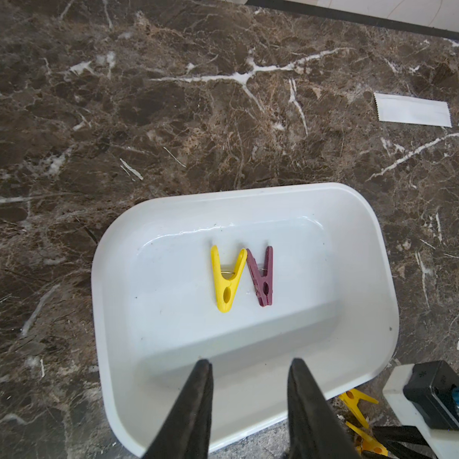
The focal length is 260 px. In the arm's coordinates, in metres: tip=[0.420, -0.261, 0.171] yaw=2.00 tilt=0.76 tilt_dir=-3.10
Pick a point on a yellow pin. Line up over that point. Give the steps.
Yellow pin: pixel (227, 278)
Spot straight below the gripper: (192, 325)
Gap right in the picture: about 0.029 m
Gap up in the picture: about 0.039 m
Picture right, in the arm's axes = (cos(yaw), sin(yaw)) = (cos(2.00), sin(2.00)) = (-0.416, 0.909)
Picture up, in the arm's axes = (-sin(yaw), cos(yaw)) = (-0.909, -0.416)
Move = gap right * picture right + gap up * picture up = 0.029 * (-0.416, 0.909) + 0.039 * (-0.909, -0.416) = (-0.048, 0.010) m
New position = tip + move = (0.420, -0.261) + (-0.048, 0.010) = (0.372, -0.251) m
Distance to move = sqrt((-0.048)^2 + 0.010^2) = 0.049 m
Already lined up (within 0.02 m)? 0.049 >= 0.02, so no
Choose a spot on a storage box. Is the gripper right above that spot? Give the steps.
Storage box: pixel (107, 278)
Spot straight below the gripper: (192, 325)
Gap right in the picture: about -0.064 m
Gap up in the picture: about 0.036 m
Picture right, in the arm's axes = (cos(yaw), sin(yaw)) = (cos(2.00), sin(2.00)) = (-0.416, 0.909)
Picture up, in the arm's axes = (-sin(yaw), cos(yaw)) = (-0.909, -0.416)
Move = gap right * picture right + gap up * picture up = -0.064 * (-0.416, 0.909) + 0.036 * (-0.909, -0.416) = (-0.006, -0.073) m
New position = tip + move = (0.420, -0.261) + (-0.006, -0.073) = (0.414, -0.334) m
Distance to move = sqrt((-0.006)^2 + (-0.073)^2) = 0.073 m
Lined up (within 0.02 m)? 0.073 >= 0.02, so no
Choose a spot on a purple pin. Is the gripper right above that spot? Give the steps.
Purple pin: pixel (260, 278)
Spot straight below the gripper: (192, 325)
Gap right in the picture: about 0.062 m
Gap up in the picture: about 0.040 m
Picture right, in the arm's axes = (cos(yaw), sin(yaw)) = (cos(2.00), sin(2.00)) = (-0.416, 0.909)
Picture up, in the arm's axes = (-sin(yaw), cos(yaw)) = (-0.909, -0.416)
Move = gap right * picture right + gap up * picture up = 0.062 * (-0.416, 0.909) + 0.040 * (-0.909, -0.416) = (-0.062, 0.040) m
New position = tip + move = (0.420, -0.261) + (-0.062, 0.040) = (0.358, -0.221) m
Distance to move = sqrt((-0.062)^2 + 0.040^2) = 0.074 m
Lined up (within 0.02 m)? 0.074 >= 0.02, so no
